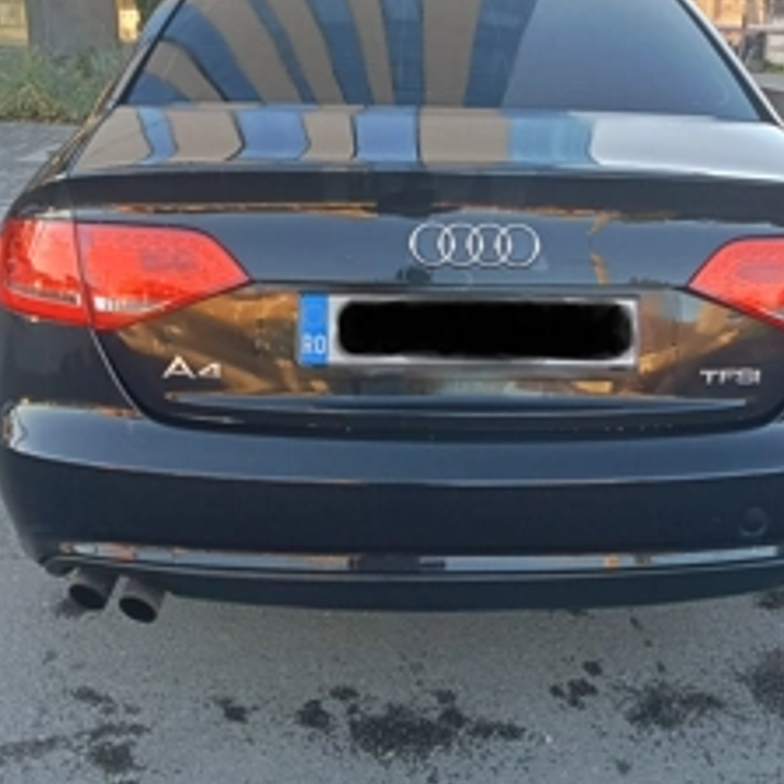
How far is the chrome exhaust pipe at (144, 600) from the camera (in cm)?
186.4
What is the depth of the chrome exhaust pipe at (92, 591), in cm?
185.4
